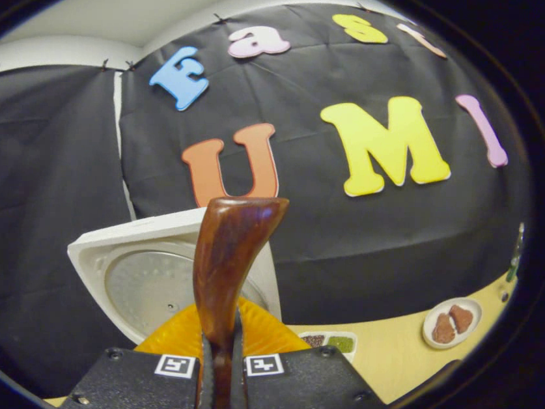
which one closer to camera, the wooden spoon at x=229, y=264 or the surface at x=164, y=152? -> The wooden spoon at x=229, y=264, by the look of it.
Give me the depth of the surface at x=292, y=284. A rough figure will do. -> The camera is 58 centimeters from the surface at x=292, y=284.
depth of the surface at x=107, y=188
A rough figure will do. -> It's roughly 63 centimeters from the lens.
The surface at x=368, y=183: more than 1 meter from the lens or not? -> No
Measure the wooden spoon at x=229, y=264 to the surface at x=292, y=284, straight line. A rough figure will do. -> roughly 56 centimeters
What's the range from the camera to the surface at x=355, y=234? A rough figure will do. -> About 56 centimeters.
